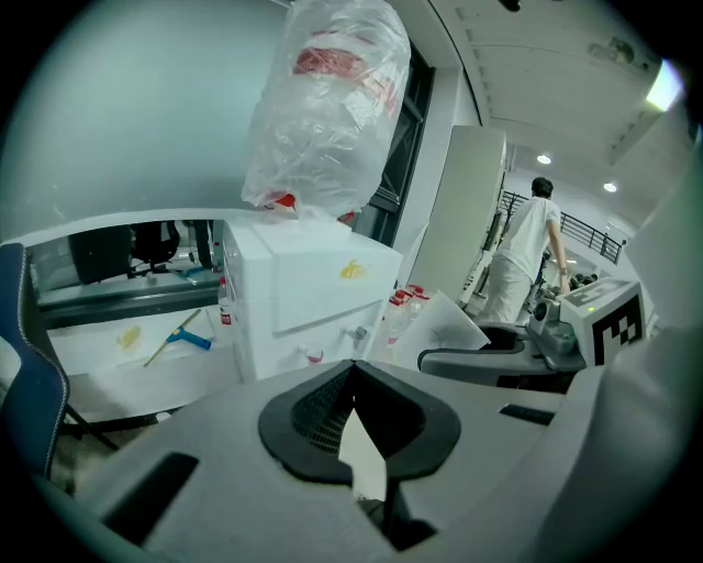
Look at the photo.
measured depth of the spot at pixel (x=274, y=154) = 17.0 centimetres
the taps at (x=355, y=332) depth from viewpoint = 32.7 centimetres
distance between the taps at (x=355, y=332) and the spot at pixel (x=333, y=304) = 11.9 centimetres
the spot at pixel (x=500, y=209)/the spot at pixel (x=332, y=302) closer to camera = the spot at pixel (x=332, y=302)
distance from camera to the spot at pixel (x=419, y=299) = 114.8 centimetres
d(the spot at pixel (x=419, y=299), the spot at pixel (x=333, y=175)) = 111.4 centimetres
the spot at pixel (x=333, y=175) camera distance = 20.7 centimetres
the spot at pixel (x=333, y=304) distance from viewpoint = 23.9 centimetres
